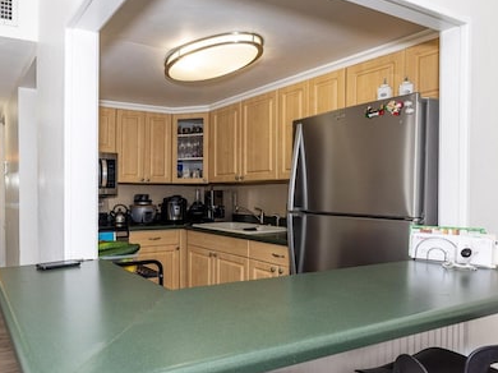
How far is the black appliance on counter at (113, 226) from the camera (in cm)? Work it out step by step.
Endpoints: (112, 210), (112, 241)
True size ≈ 28.5 cm
Size in pixels = 241 − 210 = 31 px
Focal length ≈ 450 px
Depth = focal length × true size / size in pixels = 450 × 28.5 / 31 = 413.7 cm
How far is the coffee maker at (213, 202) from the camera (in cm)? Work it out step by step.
Endpoints: (212, 188), (215, 221)
True size ≈ 36.5 cm
Size in pixels = √((215 − 212)² + (221 − 188)²) = 33 px
Depth = focal length × true size / size in pixels = 450 × 36.5 / 33 = 497.7 cm
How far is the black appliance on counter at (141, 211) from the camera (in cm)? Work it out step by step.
Endpoints: (143, 193), (143, 224)
True size ≈ 32.8 cm
Size in pixels = 224 − 193 = 31 px
Depth = focal length × true size / size in pixels = 450 × 32.8 / 31 = 476.1 cm
